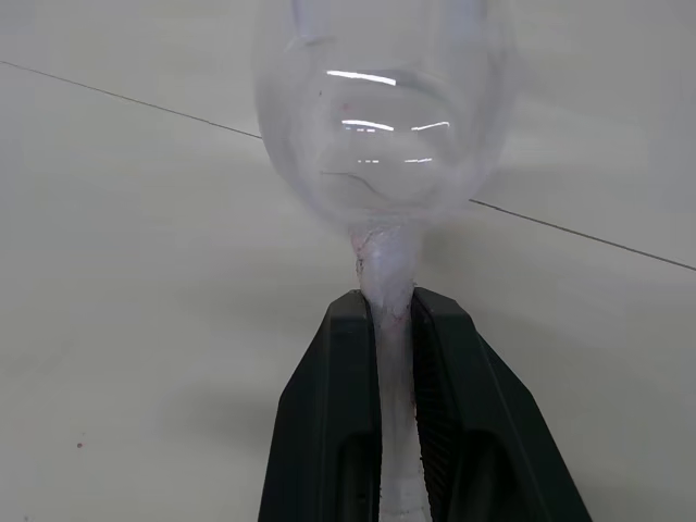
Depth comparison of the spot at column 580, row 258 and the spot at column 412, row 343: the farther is the spot at column 580, row 258.
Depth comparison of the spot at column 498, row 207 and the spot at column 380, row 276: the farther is the spot at column 498, row 207.
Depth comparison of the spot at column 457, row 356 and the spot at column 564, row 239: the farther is the spot at column 564, row 239.
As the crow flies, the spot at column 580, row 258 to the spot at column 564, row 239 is 0.8 centimetres.
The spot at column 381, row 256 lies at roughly 8.7 centimetres from the camera.
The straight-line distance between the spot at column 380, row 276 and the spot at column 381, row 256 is 0.4 centimetres.
